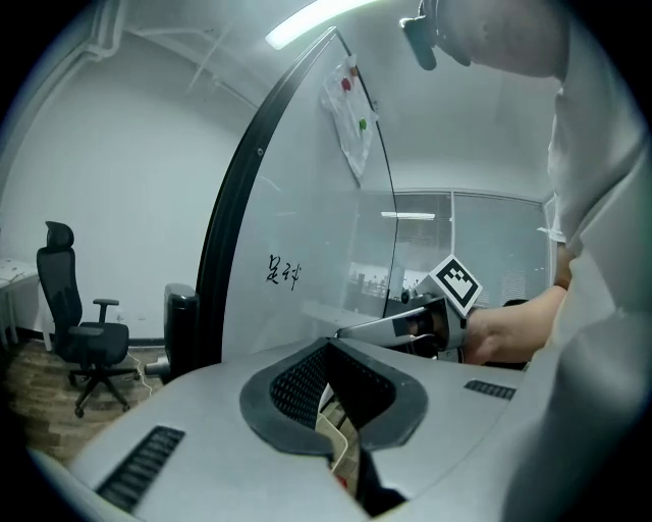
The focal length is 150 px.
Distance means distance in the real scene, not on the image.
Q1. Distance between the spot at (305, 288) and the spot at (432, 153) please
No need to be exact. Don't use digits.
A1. Two hundred fifty-seven centimetres

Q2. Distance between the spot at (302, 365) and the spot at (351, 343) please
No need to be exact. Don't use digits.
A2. Four centimetres

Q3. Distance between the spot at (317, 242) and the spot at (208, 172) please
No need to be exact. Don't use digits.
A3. Two hundred centimetres

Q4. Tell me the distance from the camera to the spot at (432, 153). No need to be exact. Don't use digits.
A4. One hundred sixty-one centimetres

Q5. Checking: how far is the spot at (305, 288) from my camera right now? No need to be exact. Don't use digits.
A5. Nineteen centimetres

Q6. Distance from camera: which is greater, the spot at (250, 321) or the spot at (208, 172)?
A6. The spot at (208, 172)

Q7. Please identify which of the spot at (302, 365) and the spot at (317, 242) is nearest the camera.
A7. The spot at (302, 365)

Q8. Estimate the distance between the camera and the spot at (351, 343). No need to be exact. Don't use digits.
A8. Ten centimetres

